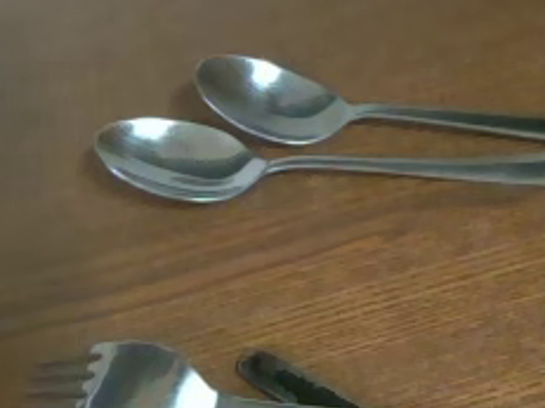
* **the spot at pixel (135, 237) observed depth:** 29.7 cm
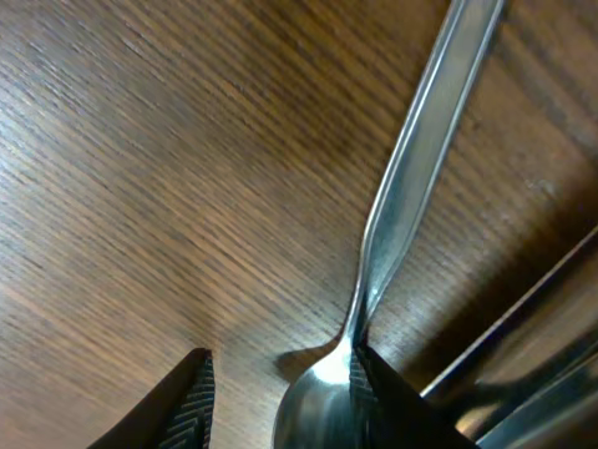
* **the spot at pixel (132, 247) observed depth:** 8.8 cm
